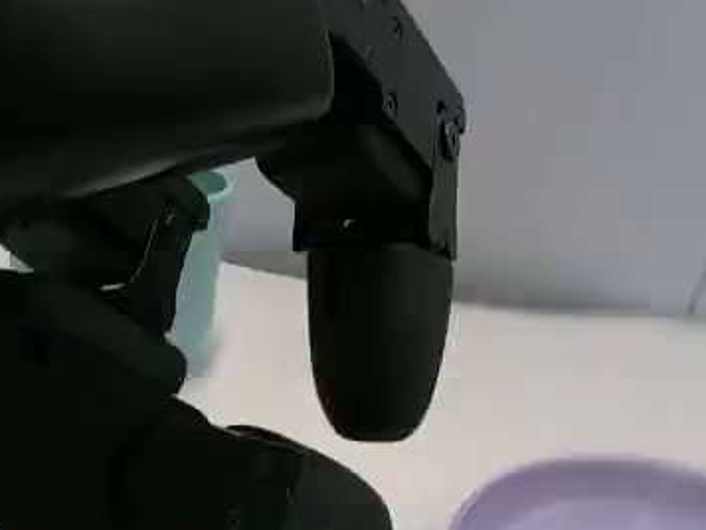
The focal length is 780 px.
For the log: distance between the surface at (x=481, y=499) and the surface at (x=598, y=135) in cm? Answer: Straight line: 28.2 cm.
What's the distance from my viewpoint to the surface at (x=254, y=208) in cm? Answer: 50.2 cm from the camera.
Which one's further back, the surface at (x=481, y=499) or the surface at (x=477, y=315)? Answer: The surface at (x=477, y=315) lies farther out.
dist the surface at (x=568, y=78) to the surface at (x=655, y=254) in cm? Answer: Around 13.9 cm.
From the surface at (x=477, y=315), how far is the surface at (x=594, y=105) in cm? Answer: Straight line: 14.6 cm.
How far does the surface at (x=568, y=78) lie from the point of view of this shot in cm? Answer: It's 47.3 cm away.
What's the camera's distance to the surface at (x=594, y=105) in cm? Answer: 48.0 cm from the camera.
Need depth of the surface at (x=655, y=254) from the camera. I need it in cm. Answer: Roughly 52.6 cm.
